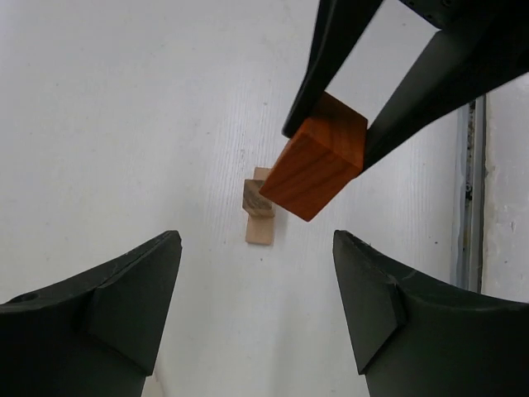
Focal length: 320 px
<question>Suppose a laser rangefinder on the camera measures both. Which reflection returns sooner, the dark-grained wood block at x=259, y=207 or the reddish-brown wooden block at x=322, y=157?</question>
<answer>The reddish-brown wooden block.</answer>
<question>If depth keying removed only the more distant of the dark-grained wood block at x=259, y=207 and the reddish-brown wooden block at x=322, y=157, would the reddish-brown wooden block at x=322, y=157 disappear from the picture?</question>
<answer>No.</answer>
